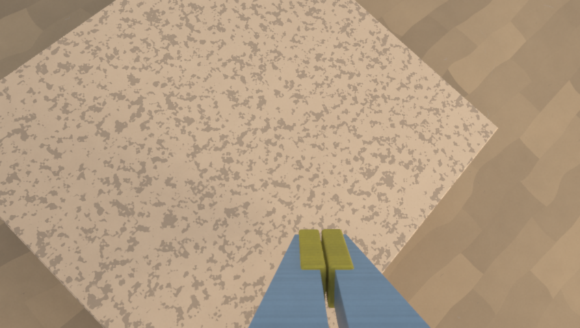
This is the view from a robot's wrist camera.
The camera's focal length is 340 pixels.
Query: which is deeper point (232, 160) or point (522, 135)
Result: Point (522, 135).
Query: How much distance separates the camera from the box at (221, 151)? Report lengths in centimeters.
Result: Roughly 15.2 cm.
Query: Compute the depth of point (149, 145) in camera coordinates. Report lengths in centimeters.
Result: Roughly 14.9 cm.
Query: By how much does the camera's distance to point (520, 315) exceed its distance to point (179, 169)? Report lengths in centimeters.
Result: Roughly 9.5 cm.
